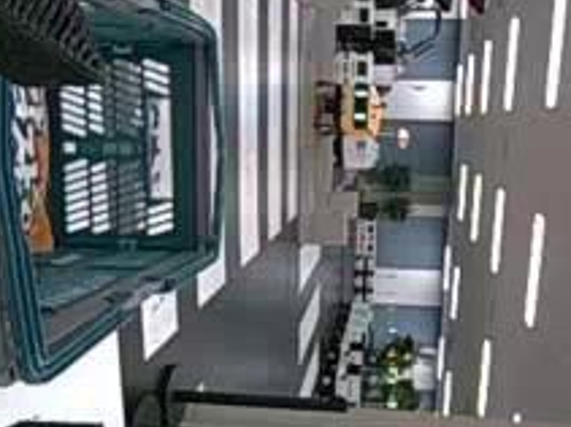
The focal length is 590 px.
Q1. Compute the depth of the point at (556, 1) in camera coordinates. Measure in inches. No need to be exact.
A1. 234 inches

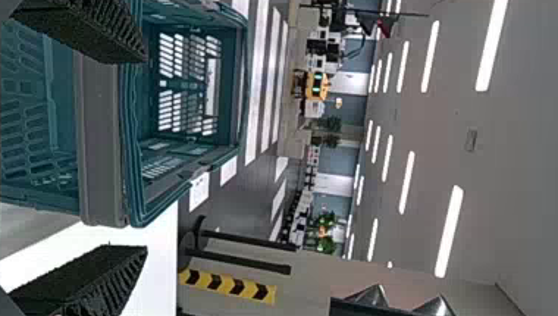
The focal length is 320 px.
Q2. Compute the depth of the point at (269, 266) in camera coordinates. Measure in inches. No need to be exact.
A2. 95 inches

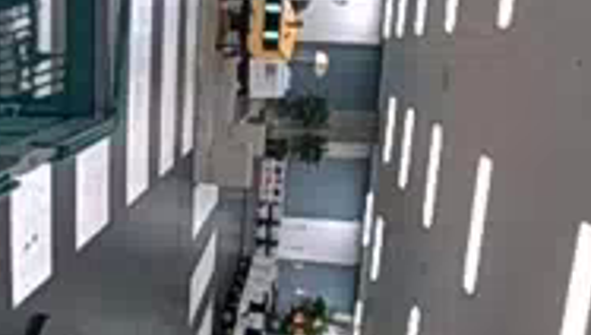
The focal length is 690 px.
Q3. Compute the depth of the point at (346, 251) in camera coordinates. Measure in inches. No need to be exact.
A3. 469 inches

